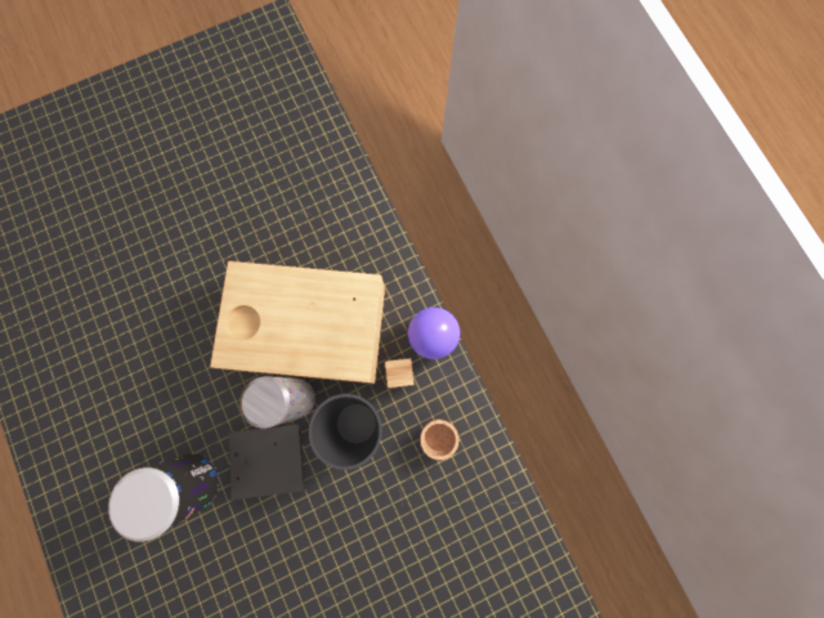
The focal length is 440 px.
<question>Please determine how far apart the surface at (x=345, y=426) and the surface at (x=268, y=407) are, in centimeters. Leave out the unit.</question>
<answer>14.8</answer>
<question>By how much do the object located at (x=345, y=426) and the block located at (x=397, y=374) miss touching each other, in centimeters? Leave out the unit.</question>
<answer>3.1</answer>
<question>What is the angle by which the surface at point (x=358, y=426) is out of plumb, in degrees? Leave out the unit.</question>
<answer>90</answer>
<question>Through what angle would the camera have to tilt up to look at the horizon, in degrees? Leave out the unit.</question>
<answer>80</answer>
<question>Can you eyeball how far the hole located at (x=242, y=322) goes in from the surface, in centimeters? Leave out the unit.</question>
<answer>1.3</answer>
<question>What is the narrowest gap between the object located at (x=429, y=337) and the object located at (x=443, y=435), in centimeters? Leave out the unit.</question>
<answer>7.7</answer>
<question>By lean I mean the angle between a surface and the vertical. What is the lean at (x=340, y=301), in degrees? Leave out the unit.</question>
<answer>90</answer>
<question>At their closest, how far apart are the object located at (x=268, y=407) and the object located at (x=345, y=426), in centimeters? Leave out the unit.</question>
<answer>2.2</answer>
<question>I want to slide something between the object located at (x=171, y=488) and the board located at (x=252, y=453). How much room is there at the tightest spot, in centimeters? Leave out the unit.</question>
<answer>1.7</answer>
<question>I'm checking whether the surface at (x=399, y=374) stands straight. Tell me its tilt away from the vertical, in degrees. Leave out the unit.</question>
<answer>90</answer>
